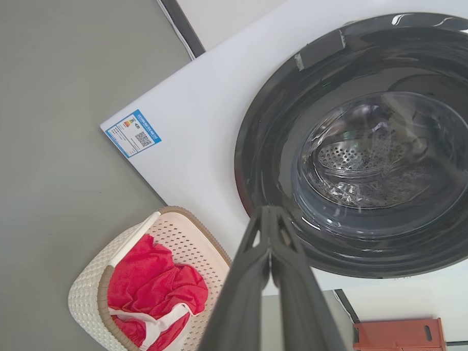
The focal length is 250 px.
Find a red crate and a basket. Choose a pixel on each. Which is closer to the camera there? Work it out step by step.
Red crate: at (399, 339), depth ≈ 125.1 cm
Basket: at (94, 286), depth ≈ 32.7 cm
Depths: 32.7 < 125.1
Closer: basket
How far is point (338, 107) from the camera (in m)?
0.377
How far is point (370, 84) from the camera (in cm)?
33.7
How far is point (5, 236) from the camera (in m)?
0.328
